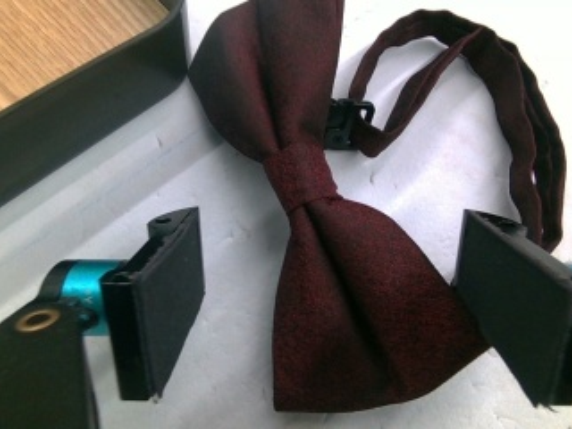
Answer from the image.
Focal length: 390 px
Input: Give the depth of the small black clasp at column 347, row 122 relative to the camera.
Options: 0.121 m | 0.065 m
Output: 0.121 m
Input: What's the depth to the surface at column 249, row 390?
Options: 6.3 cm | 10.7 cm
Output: 10.7 cm
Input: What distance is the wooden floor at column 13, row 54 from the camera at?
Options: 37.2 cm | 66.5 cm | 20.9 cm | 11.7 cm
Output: 11.7 cm
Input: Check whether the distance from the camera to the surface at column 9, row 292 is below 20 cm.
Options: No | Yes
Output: Yes
